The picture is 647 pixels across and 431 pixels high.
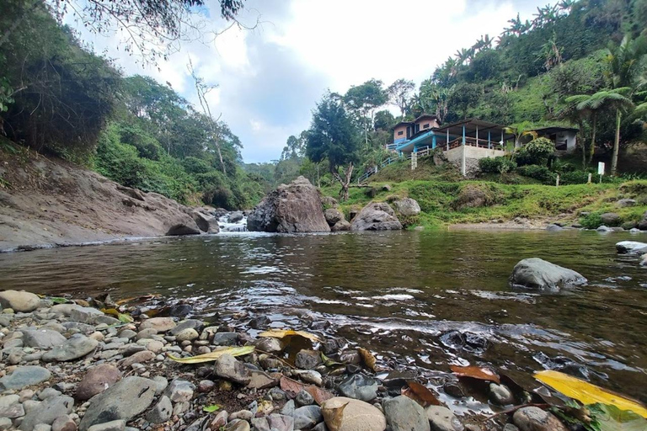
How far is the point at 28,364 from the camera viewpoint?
79.1 inches

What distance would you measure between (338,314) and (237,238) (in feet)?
38.1

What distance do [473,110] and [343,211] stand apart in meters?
32.7

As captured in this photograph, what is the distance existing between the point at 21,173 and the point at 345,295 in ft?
46.0

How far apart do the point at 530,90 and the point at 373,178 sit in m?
35.3

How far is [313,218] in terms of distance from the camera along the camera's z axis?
794 inches

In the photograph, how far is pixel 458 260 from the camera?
660 centimetres

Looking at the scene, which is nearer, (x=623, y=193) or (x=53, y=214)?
(x=53, y=214)

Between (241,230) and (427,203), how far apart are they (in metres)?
16.8

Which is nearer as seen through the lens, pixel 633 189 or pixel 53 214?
pixel 53 214

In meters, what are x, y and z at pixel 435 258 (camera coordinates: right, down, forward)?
(2.74, 1.06, 7.02)

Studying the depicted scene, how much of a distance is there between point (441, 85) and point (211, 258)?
66.9 meters

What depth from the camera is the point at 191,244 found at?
11117 mm

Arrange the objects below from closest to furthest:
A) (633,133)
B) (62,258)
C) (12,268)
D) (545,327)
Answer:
(545,327), (12,268), (62,258), (633,133)

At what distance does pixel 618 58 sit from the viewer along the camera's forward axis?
2723cm

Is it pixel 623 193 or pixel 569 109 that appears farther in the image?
pixel 569 109

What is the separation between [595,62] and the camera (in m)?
41.1

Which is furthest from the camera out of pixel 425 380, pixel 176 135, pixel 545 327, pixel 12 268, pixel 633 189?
pixel 176 135

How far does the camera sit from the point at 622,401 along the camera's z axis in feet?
5.31

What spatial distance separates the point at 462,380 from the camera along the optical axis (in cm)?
193

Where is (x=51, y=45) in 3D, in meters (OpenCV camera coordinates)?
(-9.72, -6.10, 10.23)

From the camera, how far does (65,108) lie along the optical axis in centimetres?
1251

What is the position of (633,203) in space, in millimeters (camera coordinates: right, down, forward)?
(18620, -733, 17156)
